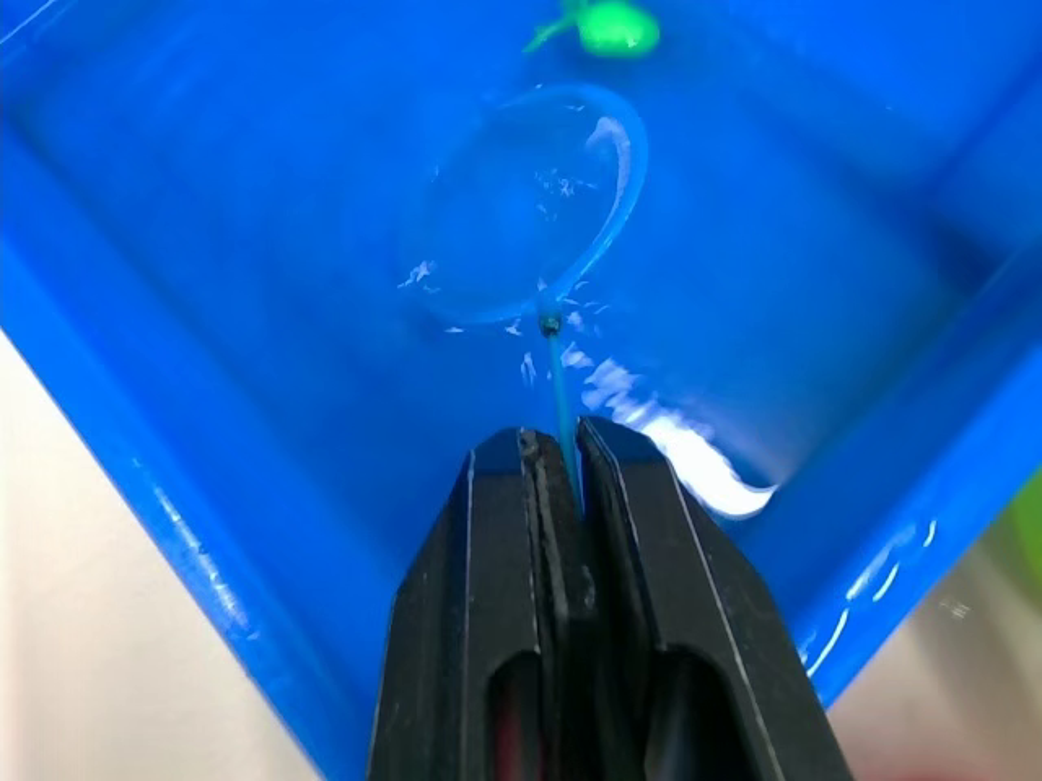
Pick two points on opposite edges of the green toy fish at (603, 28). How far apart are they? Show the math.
True size: about 3.4 cm
Opposite edges: (539, 28), (658, 28)
Size in the image = 658 - 539 = 119 px
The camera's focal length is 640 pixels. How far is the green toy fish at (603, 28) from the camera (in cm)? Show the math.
Distance = focal length * true size / size in the image = 640 * 3.4 / 119 = 18.3 cm
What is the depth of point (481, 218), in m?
0.167
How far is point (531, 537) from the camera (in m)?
0.065
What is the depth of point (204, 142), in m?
0.195
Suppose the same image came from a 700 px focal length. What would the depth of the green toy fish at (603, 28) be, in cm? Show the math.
Distance = focal length * true size / size in the image = 700 * 3.4 / 119 = 20.0 cm
